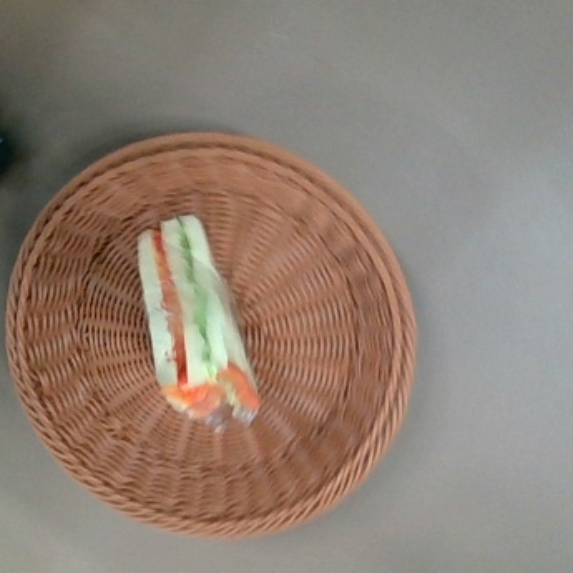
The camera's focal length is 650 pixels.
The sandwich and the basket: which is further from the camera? the basket
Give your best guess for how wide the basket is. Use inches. approx. 11.5 inches
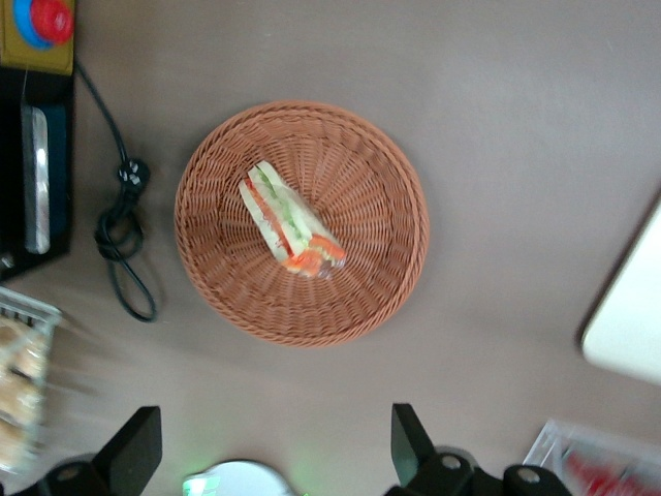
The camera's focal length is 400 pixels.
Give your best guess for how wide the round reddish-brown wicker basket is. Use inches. approx. 11.5 inches
